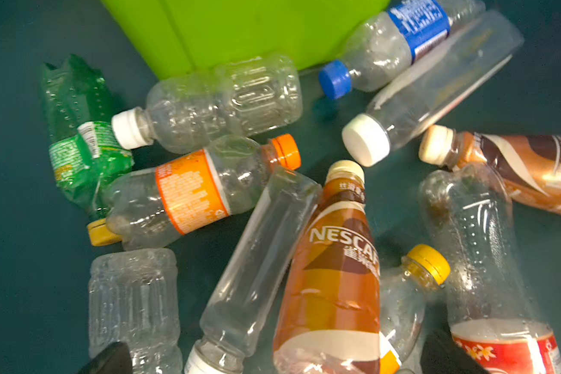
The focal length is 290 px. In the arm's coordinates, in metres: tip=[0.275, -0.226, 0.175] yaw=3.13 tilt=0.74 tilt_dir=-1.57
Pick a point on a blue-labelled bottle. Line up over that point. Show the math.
Blue-labelled bottle: at (409, 30)
Going straight down, the gripper lands at: (269, 311)
Error right in the image ≈ 0.123 m
Error up in the image ≈ 0.211 m
Image right, in the arm's axes = (cos(yaw), sin(yaw)) = (cos(3.13), sin(3.13)) = (-1.000, 0.012)
Image up, in the arm's axes = (-sin(yaw), cos(yaw)) = (-0.012, -1.000)
Move = error right × image right + error up × image up = 0.123 × (-1.000, 0.012) + 0.211 × (-0.012, -1.000) = (-0.126, -0.210) m
Target = tip + move = (0.275, -0.226) + (-0.126, -0.210) = (0.149, -0.436) m
Distance to move = √((-0.126)² + (-0.210)²) = 0.245 m
Lined up before moving (within 0.02 m)? 0.245 ≥ 0.02, so no
